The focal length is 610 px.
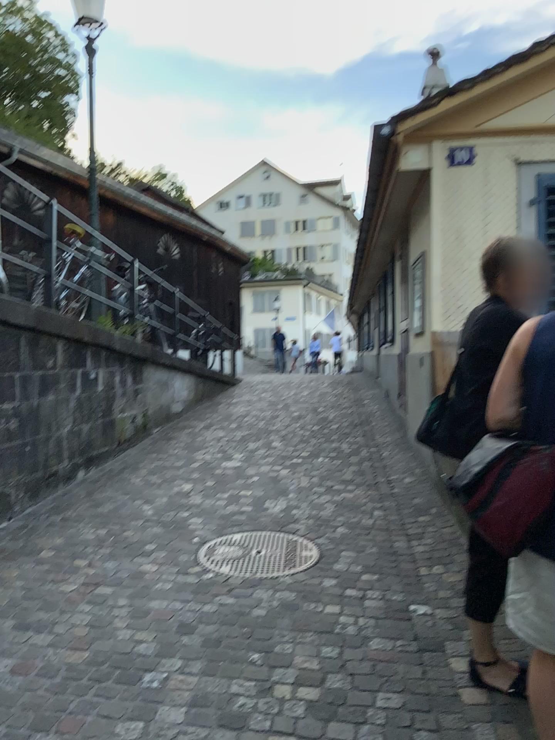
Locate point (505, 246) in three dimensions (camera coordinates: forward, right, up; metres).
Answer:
(2.23, 0.83, 0.42)

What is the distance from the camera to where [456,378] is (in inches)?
89.8

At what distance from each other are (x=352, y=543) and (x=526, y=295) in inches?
86.1

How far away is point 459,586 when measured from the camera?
321 cm

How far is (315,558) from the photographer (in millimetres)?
3617

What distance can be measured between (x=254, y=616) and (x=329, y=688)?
646 mm

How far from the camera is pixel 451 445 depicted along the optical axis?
7.79 feet

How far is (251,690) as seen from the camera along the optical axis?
2.30 meters

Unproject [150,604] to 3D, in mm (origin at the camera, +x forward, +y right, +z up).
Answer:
(3002, -616, -1184)

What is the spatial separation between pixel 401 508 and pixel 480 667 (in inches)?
87.7

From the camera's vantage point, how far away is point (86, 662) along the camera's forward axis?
2484 millimetres

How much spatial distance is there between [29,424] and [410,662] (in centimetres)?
329

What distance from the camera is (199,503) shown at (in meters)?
4.68

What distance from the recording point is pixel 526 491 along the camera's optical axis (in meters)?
1.59

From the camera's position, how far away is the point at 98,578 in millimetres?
3309

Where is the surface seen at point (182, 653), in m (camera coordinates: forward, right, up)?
(2.56, -0.39, -1.21)

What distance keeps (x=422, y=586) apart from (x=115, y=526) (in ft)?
6.81
